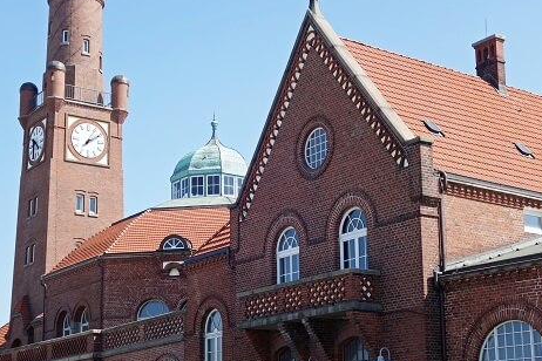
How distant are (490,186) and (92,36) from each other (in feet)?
120

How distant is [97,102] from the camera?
57543 millimetres

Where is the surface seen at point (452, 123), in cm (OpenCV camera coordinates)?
(526, -165, 2993)

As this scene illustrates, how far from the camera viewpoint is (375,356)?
25940 mm

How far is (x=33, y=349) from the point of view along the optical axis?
4437cm

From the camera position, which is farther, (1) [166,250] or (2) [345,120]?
(1) [166,250]

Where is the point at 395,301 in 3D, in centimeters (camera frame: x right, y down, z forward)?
(316, 307, 2584)

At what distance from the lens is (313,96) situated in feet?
98.9

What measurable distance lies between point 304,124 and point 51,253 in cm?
2588

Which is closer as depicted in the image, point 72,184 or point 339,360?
point 339,360

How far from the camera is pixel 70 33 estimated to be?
58.7m

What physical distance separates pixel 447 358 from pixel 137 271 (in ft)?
75.2

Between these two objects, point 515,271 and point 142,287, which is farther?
point 142,287

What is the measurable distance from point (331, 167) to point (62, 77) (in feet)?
99.8

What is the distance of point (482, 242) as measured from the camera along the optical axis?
27.0 metres

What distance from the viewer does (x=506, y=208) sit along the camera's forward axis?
27983mm

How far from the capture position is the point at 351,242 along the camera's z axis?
91.8ft

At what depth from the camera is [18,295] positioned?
53891mm

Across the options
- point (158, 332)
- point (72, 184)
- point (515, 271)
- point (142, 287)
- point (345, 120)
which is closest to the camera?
point (515, 271)

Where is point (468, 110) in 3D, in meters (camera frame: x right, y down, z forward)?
(6.02, -2.12, 31.44)

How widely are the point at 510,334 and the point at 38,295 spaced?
3321cm

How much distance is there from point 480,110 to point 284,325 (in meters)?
9.59

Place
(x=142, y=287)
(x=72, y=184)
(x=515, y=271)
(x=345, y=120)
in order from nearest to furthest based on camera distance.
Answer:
(x=515, y=271), (x=345, y=120), (x=142, y=287), (x=72, y=184)
